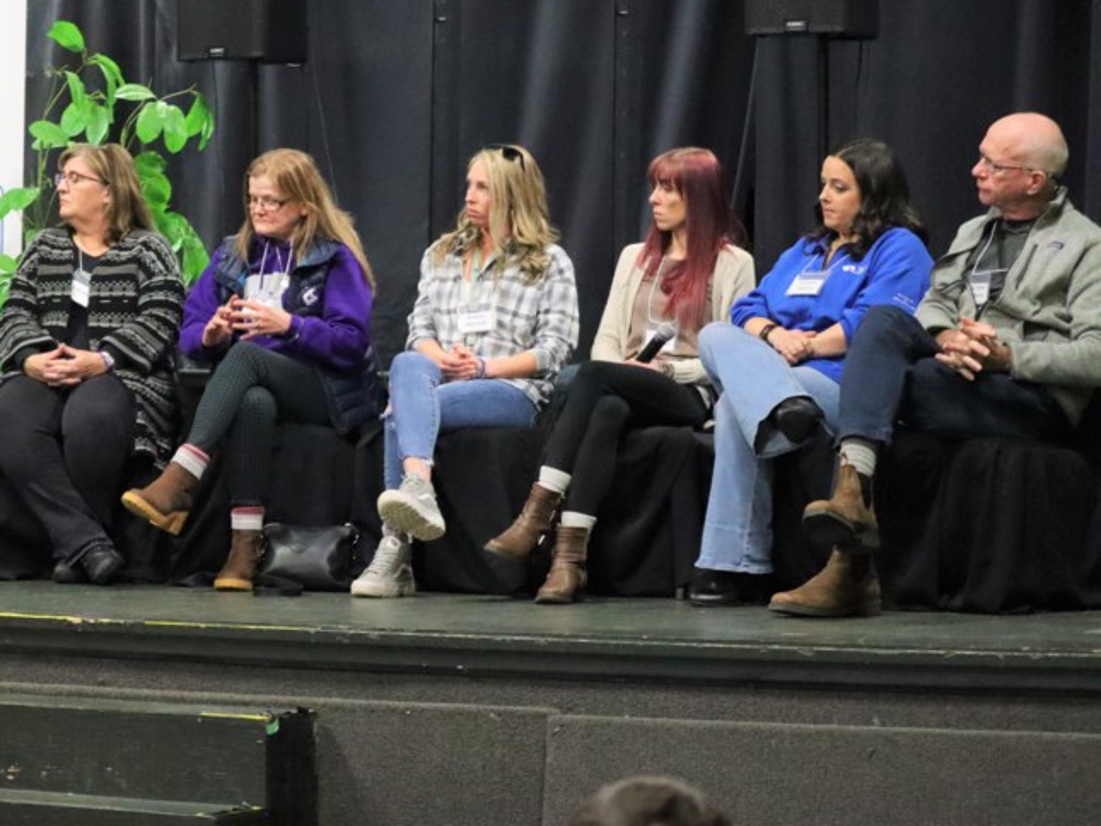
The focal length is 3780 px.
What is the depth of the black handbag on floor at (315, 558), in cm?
854.6
